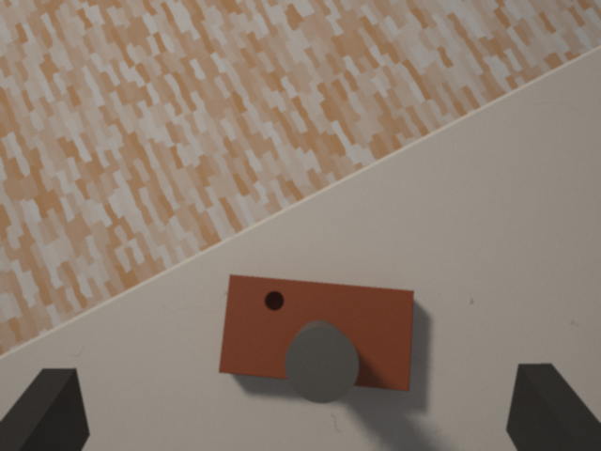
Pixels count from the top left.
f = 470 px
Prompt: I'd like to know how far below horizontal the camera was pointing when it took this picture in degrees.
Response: ~80 degrees

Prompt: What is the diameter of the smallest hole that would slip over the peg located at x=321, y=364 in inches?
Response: ~0.8 inches

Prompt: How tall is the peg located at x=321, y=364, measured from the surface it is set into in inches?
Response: ~2.7 inches

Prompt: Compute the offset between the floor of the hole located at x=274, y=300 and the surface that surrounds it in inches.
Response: ~0.4 inches

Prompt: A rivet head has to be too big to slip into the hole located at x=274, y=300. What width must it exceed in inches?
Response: ~0.3 inches

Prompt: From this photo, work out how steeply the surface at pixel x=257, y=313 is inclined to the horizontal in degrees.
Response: ~0 degrees

